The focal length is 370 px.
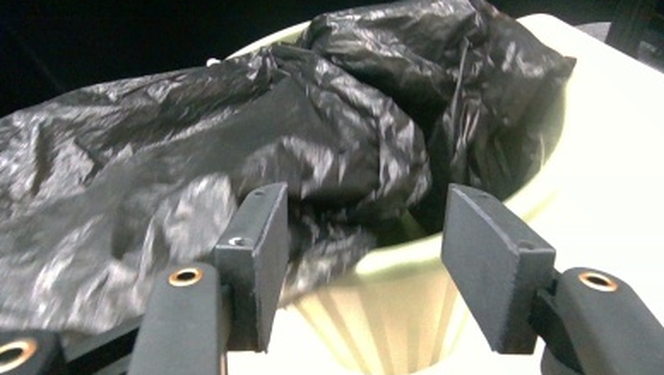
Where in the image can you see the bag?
[225, 139]

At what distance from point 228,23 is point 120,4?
29.6 centimetres

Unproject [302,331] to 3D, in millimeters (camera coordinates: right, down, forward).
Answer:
(-26, 124, 320)

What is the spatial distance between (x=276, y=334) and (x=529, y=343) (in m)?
0.280

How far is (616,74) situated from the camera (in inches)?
18.73

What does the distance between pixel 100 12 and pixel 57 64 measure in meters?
0.226

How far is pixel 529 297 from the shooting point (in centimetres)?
7.3

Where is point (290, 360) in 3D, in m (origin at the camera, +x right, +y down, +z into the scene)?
(-0.035, 0.142, 0.306)

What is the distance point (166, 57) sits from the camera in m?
1.157

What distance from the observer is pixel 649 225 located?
0.327 metres

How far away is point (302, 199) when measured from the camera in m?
0.169

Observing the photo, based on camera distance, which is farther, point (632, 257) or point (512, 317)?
point (632, 257)

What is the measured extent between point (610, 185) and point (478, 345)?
215mm

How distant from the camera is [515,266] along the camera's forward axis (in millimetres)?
71

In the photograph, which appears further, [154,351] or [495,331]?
[495,331]

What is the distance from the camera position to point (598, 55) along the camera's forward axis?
0.509 metres

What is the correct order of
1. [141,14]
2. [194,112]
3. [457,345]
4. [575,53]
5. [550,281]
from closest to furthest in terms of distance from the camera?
1. [550,281]
2. [194,112]
3. [457,345]
4. [575,53]
5. [141,14]

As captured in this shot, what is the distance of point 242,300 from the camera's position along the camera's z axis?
75 millimetres
